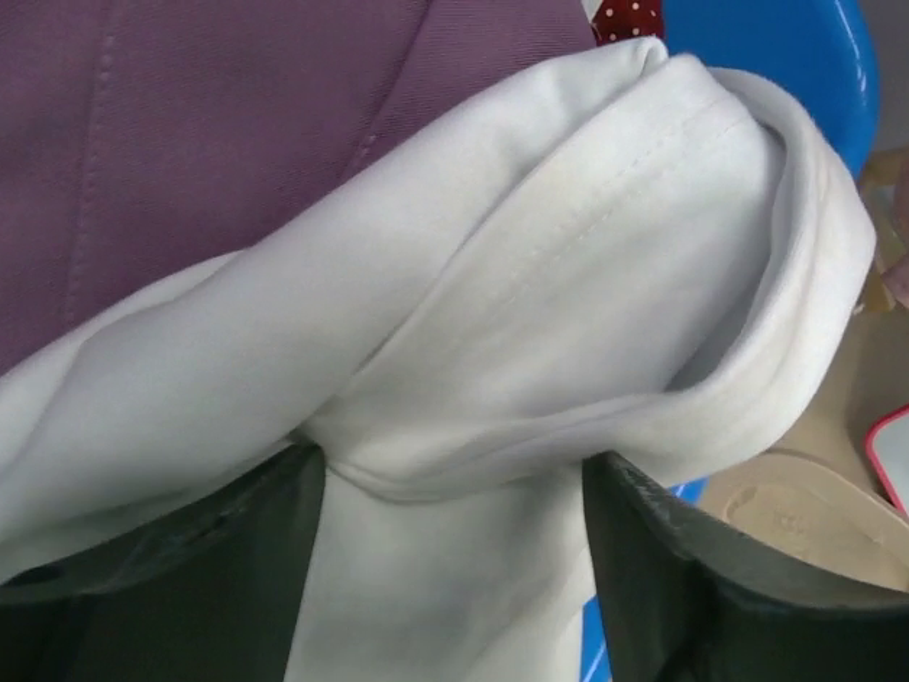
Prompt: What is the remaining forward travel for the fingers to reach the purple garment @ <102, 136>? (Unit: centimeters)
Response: 2.8 centimeters

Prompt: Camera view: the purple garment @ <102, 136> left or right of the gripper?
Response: left

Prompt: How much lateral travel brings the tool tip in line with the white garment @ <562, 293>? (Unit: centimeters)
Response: 2.4 centimeters right

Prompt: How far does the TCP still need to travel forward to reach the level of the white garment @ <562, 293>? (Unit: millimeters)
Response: 14 millimeters

